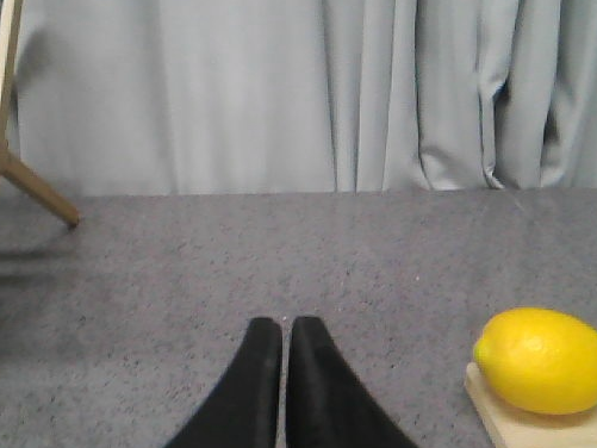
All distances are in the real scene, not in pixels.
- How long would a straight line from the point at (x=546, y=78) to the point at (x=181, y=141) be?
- 426 millimetres.
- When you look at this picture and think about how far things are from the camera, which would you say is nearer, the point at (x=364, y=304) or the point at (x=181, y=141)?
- The point at (x=364, y=304).
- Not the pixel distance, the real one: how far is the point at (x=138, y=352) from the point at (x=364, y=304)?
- 196 millimetres.
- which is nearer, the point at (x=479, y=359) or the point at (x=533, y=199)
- The point at (x=479, y=359).
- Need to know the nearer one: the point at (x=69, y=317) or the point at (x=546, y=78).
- The point at (x=69, y=317).
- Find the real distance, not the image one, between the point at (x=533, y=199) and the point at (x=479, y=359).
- 393 millimetres.
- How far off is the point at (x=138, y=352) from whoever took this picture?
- 471 millimetres.
